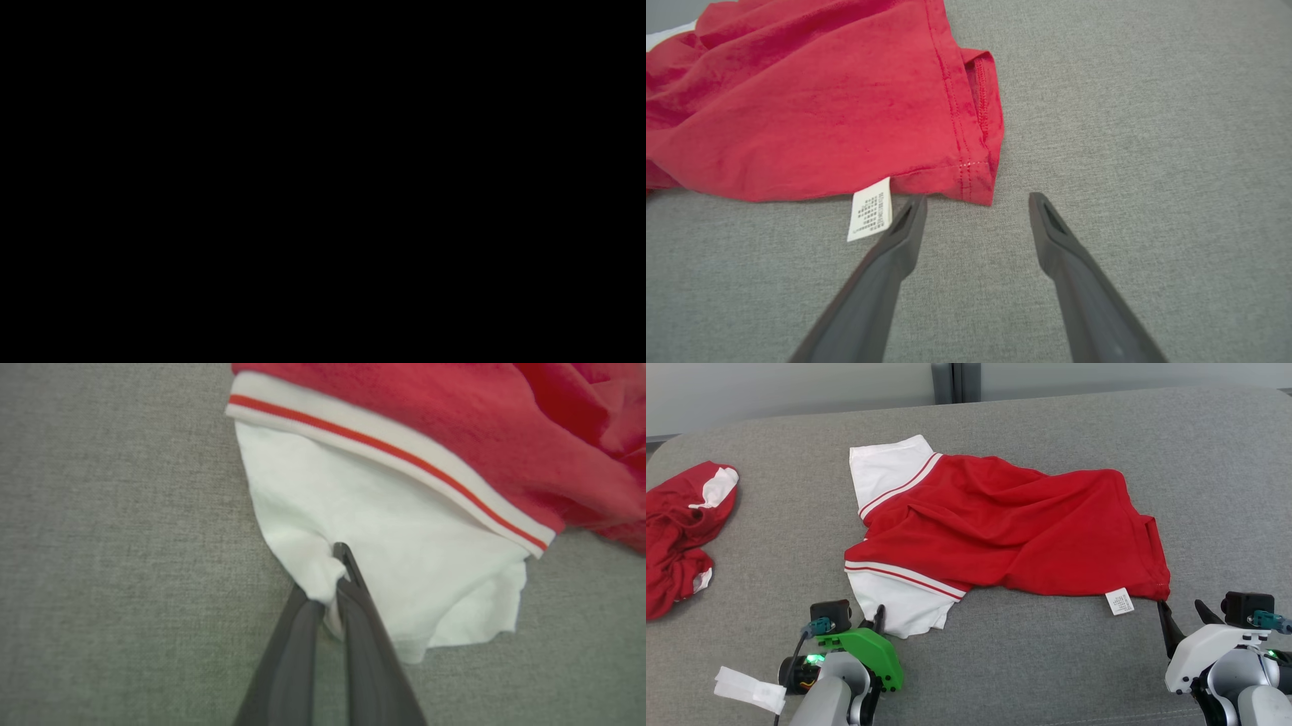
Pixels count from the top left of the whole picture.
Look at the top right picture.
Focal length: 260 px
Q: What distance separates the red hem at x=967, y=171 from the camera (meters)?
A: 0.138 m or so.
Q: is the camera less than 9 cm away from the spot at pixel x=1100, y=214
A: No.
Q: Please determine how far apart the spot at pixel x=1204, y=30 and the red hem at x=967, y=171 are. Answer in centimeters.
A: Somewhere around 24.5 cm.
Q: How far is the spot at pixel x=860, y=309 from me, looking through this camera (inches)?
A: Roughly 2.4 in from the viewpoint.
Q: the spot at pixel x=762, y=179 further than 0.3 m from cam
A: No.
